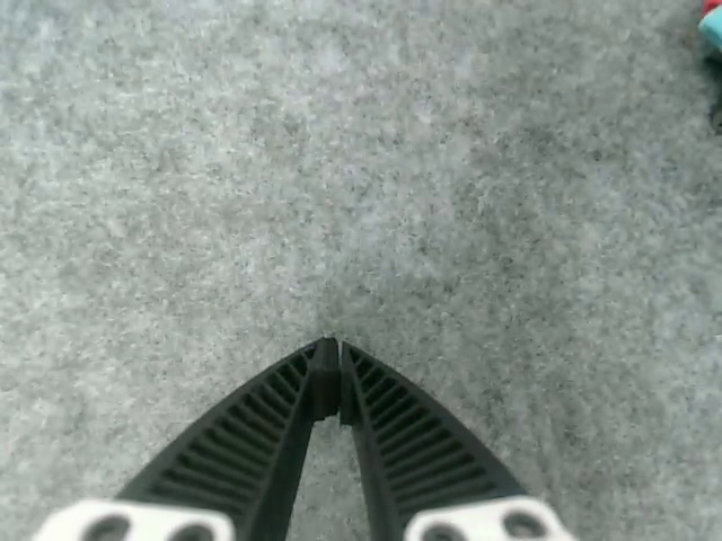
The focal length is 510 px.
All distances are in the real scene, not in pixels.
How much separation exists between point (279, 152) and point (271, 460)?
0.09 metres

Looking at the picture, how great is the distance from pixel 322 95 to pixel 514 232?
6.7 cm

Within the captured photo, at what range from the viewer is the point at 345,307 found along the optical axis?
138mm

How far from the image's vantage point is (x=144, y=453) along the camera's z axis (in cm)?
13.4

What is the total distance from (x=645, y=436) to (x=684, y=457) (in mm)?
11

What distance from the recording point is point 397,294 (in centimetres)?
13.9

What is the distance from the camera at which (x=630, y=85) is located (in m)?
0.15

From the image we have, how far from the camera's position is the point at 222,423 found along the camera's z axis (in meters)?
0.10

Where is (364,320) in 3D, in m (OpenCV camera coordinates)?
(-0.002, 0.014, 0.138)

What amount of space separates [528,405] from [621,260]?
4.7cm

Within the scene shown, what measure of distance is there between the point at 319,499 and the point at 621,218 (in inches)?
4.39

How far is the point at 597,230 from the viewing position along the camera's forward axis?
142 millimetres

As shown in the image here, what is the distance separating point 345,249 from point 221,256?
3.4 centimetres

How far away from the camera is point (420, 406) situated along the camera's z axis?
0.332 ft

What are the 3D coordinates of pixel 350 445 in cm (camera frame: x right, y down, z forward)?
(-0.6, 4.6, 13.4)

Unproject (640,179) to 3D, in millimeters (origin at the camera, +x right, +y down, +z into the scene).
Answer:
(75, -26, 143)

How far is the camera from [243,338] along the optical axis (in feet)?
0.45

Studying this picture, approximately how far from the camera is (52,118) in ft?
0.47
